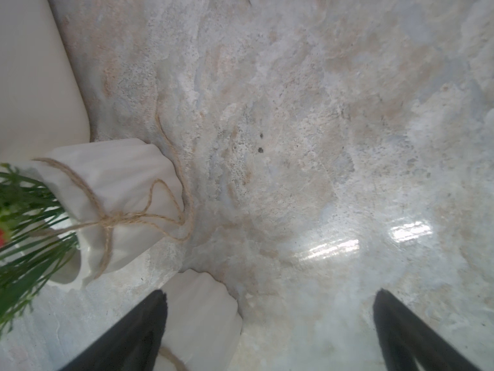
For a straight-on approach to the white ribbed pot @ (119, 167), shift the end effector 115 mm left and 22 mm up.
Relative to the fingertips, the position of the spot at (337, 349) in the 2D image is lower.
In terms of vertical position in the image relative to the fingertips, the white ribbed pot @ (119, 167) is further up.
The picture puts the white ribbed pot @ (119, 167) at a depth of 162 mm.
